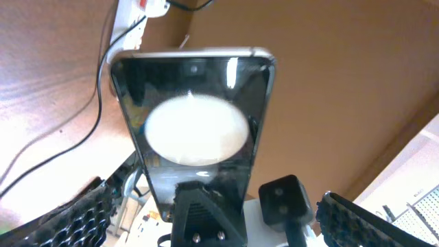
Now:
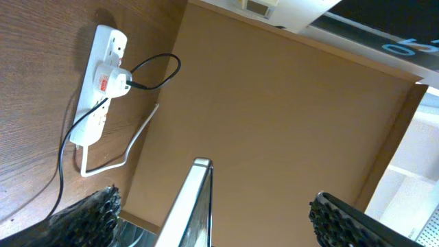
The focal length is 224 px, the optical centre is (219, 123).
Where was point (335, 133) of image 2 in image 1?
[377, 85]
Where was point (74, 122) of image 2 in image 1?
[111, 41]
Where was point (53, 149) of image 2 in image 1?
[93, 68]
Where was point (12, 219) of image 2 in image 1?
[61, 131]
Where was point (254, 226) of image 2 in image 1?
[272, 167]
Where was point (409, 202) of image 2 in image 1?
[426, 165]
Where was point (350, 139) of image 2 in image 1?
[392, 93]
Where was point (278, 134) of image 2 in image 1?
[313, 80]
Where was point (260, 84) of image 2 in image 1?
[303, 21]
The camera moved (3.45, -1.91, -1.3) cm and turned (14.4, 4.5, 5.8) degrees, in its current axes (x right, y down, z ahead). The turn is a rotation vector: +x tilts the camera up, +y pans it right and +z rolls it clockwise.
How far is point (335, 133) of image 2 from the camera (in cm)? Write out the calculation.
Match in image 1: (377, 85)
Lens distortion: small
Without the rotation = (377, 85) rotated by (-14.4, -4.5, -5.8) degrees = (348, 128)
Disparity in x = 348 - 335 = 13 px
Pixels from centre = 348 - 219 = 129 px
Depth = (focal length × move right - pixels from centre × move ahead) / disparity = (224 × 3.45 - 129 × (-1.3)) / 13 = (772.8 - (-167.7)) / 13 = 940.5 / 13 = 72.3 cm
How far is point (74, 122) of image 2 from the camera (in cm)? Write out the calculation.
Match in image 1: (111, 41)
Lens distortion: small
Without the rotation = (111, 41) rotated by (-14.4, -4.5, -5.8) degrees = (90, 110)
Disparity in x = 90 - 74 = 16 px
Pixels from centre = 90 - 219 = -129 px
Depth = (focal length × move right - pixels from centre × move ahead) / disparity = (224 × 3.45 - (-129) × (-1.3)) / 16 = (772.8 - 167.7) / 16 = 605.1 / 16 = 37.8 cm
